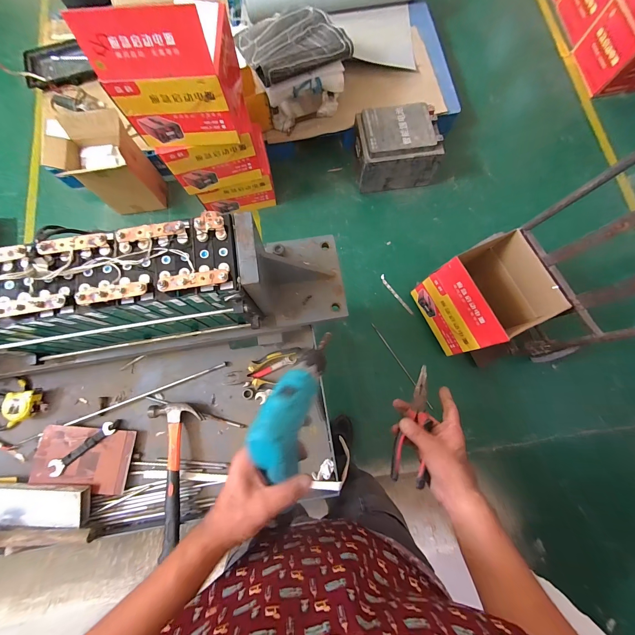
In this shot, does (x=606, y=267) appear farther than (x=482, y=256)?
Yes

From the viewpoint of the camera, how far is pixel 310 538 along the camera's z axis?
353 mm

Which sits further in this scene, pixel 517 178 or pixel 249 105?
pixel 517 178

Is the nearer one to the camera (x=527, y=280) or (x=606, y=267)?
(x=527, y=280)

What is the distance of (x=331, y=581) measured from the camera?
0.27 metres

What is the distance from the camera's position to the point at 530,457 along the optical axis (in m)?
1.34

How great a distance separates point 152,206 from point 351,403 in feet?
4.84

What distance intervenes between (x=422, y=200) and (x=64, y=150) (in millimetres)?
1690

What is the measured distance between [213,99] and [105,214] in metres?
1.04

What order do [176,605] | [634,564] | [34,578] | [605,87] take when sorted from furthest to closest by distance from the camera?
[605,87] → [634,564] → [34,578] → [176,605]

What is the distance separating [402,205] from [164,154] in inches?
42.86

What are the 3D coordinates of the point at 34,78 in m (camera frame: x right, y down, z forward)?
(-1.529, -1.291, 1.526)

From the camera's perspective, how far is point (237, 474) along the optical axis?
0.34 metres

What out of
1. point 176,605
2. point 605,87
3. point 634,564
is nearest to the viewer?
point 176,605

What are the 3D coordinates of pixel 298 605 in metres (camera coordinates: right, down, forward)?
(-0.017, 0.248, 0.243)

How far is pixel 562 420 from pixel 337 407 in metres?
1.10

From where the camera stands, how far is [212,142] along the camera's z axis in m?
1.07

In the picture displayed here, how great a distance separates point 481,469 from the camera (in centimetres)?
133.7

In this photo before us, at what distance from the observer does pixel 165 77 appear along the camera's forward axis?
32.91 inches

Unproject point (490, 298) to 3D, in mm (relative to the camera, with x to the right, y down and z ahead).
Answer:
(811, -89, 1322)

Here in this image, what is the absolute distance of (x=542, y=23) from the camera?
5.638 ft

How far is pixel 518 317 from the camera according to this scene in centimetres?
122.9

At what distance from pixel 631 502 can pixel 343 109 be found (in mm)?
2334
